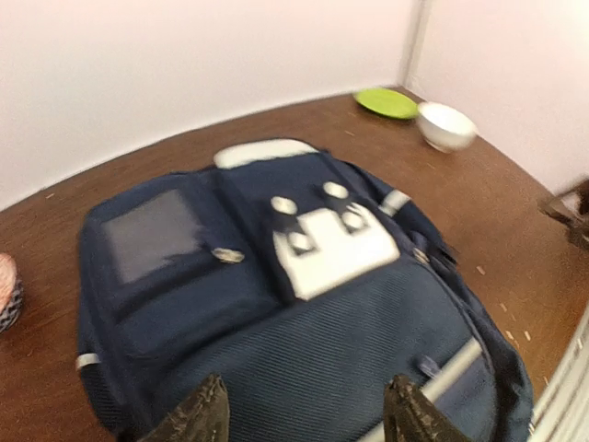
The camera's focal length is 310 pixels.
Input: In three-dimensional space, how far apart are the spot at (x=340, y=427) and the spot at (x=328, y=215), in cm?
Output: My estimate is 17 centimeters.
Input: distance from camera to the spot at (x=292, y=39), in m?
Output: Its depth is about 0.58 meters.
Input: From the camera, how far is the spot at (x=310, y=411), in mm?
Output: I'd say 160 millimeters.
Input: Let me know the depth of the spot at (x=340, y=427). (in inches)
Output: Maybe 6 inches.
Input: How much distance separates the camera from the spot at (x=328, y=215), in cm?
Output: Close to 27 centimeters.
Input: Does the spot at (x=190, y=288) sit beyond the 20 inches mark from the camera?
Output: no
